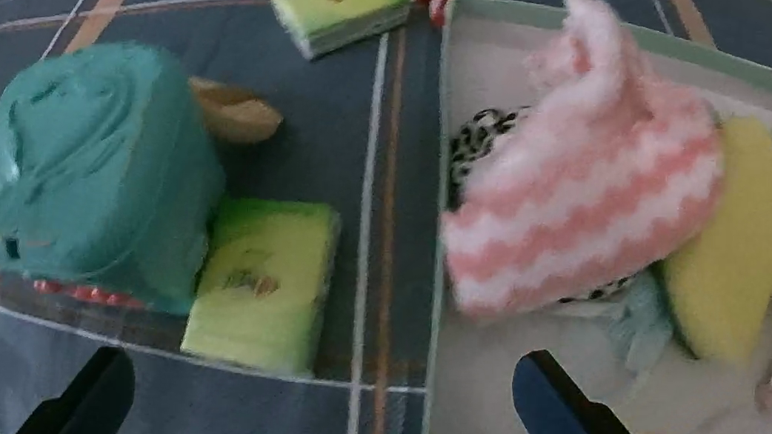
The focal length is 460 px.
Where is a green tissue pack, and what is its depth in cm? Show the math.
Pixel: (267, 272)
Edges: (245, 365), (278, 201)
Size in the image = sqrt((278 - 245)**2 + (365 - 201)**2) = 167 px
Actual size ~ 6.2 cm
Distance = focal length * actual size / size in the image = 460 * 6.2 / 167 = 17.1 cm
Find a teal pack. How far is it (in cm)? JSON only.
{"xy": [95, 178], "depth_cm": 11.4}
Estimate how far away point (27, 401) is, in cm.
16.7
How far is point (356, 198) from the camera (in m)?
0.19
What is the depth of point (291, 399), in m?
0.16
